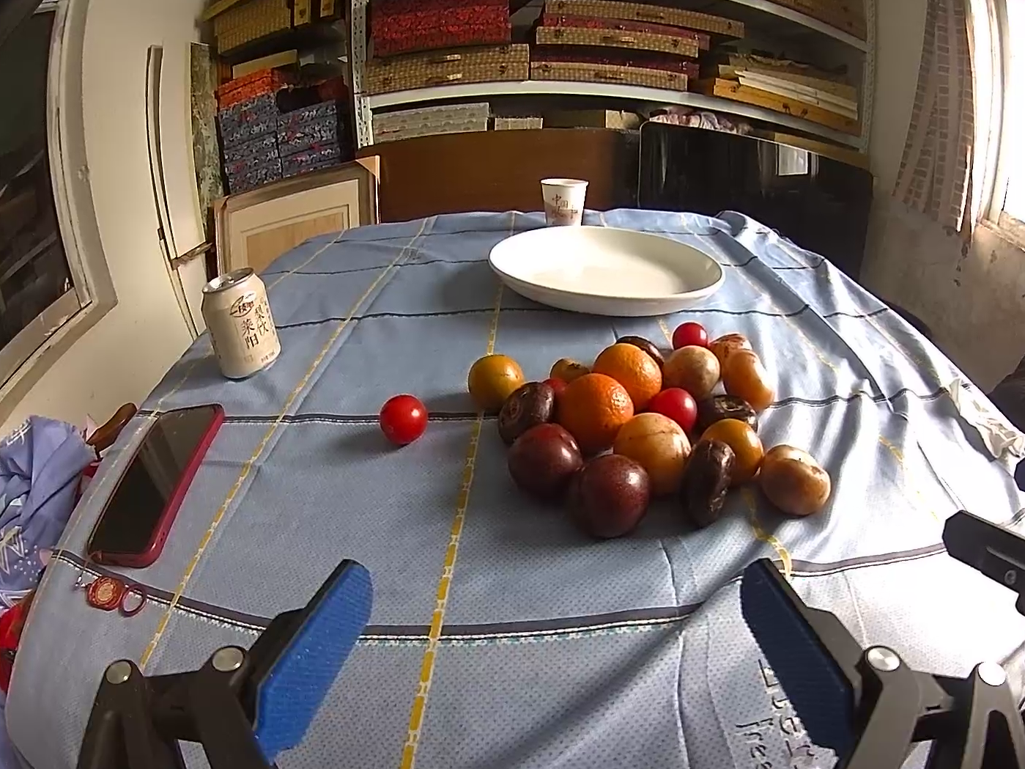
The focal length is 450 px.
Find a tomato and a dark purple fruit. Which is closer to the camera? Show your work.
Tomato: pixel (405, 417), depth ≈ 26.4 cm
Dark purple fruit: pixel (608, 497), depth ≈ 20.2 cm
Comparison: 20.2 < 26.4
Closer to the camera: dark purple fruit
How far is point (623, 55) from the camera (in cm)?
108.5
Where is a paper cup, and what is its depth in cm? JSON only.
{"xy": [563, 196], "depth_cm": 61.2}
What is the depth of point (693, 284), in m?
0.472
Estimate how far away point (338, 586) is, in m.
0.090
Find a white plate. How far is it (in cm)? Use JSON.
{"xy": [608, 272], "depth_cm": 50.8}
